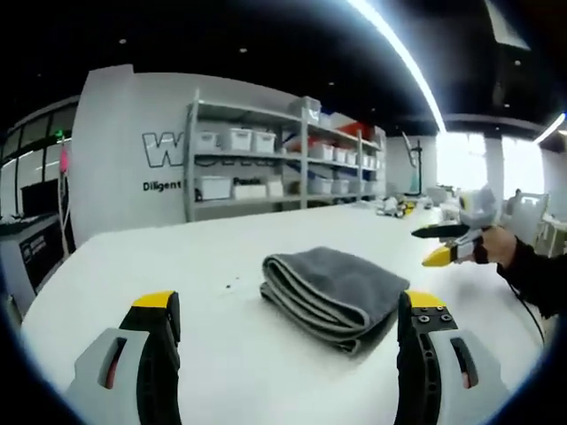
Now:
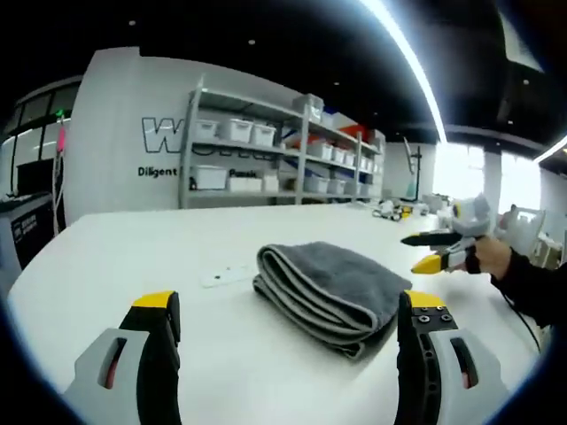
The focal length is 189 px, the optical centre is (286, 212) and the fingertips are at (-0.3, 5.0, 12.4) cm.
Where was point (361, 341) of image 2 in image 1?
[356, 338]
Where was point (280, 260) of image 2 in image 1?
[282, 268]
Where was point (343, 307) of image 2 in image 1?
[339, 308]
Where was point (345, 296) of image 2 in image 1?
[342, 297]
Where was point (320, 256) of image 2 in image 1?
[320, 261]
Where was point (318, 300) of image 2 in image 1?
[317, 302]
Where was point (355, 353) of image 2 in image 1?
[352, 349]
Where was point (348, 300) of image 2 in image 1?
[343, 301]
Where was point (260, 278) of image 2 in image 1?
[266, 285]
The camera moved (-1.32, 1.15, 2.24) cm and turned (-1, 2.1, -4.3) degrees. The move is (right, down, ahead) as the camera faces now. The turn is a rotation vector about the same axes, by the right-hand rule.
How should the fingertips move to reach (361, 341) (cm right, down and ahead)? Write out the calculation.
Match in image 1: (356, 338)
Lens distortion: too large to triangulate
Depth by eye ≈ 14.0 cm
Right of the camera ≈ 7.2 cm
Down from the camera ≈ 12.5 cm
From the fingertips = (right, down, depth) − fingertips = (7.2, 12.5, 14.0) − (-0.3, 5.0, 12.4) = (7.5, 7.5, 1.6) cm
Between the fingers? no
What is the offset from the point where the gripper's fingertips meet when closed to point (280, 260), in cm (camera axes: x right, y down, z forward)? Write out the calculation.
Match in image 1: (282, 268)
Lens distortion: small
Without the rotation = (282, 268) rotated by (1, -2.1, 4.3) degrees = (271, 264)
Parallax in x = 271 − 280 = -9 px, too small to triangulate
Depth by eye ≈ 22.9 cm
Right of the camera ≈ -0.8 cm
Down from the camera ≈ 6.0 cm
From the fingertips = (right, down, depth) − fingertips = (-0.8, 6.0, 22.9) − (-0.3, 5.0, 12.4) = (-0.5, 1.0, 10.5) cm
Between the fingers? no
